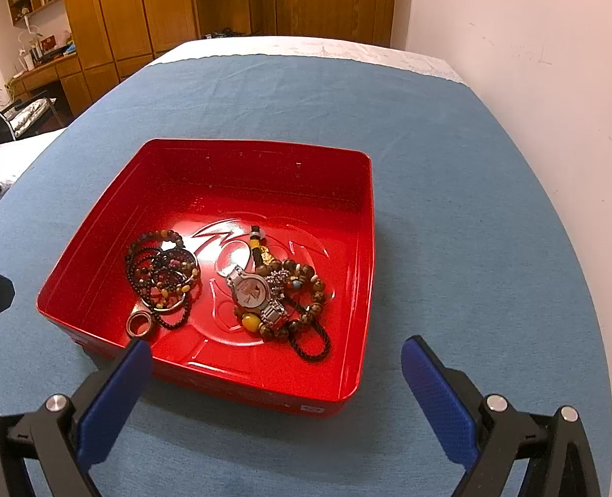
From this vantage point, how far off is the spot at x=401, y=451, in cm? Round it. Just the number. 18
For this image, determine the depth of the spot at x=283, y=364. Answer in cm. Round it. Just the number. 22
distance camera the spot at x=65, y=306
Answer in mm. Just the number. 196
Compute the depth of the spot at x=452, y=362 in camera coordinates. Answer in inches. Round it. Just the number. 9
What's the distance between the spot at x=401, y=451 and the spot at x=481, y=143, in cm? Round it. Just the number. 52
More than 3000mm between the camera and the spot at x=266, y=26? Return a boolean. False
